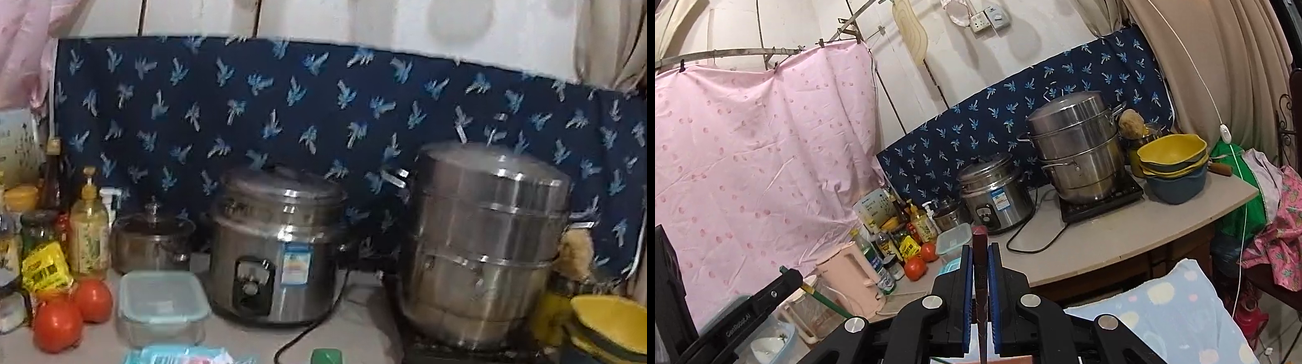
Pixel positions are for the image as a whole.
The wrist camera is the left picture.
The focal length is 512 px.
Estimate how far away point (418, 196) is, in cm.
84.2
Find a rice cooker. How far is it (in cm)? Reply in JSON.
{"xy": [273, 250], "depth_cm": 84.7}
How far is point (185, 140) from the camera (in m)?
1.096
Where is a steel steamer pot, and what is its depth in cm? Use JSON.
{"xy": [481, 250], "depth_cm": 77.7}
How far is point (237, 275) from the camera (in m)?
0.863
